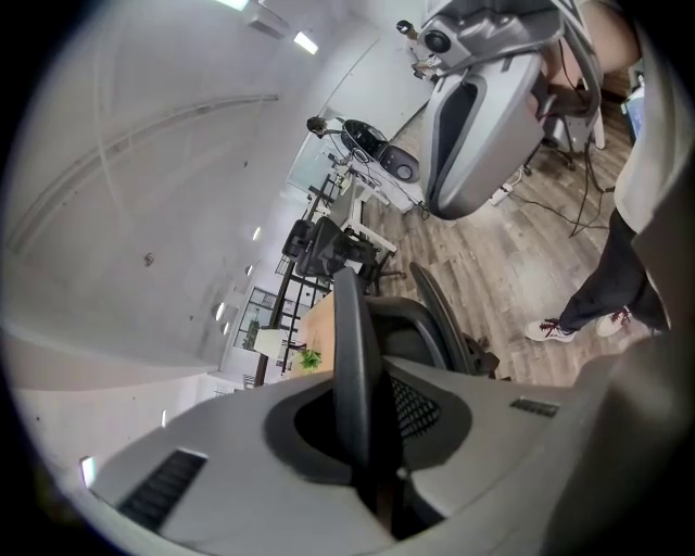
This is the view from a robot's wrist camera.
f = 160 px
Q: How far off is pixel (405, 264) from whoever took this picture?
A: Depth: 1.66 m.
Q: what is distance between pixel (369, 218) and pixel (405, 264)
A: It comes to 1.51 m.
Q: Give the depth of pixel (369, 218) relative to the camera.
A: Roughly 2.84 m.
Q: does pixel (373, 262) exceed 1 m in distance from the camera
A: yes
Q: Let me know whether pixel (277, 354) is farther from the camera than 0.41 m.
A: yes
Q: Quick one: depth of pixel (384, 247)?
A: Estimated at 1.86 m.
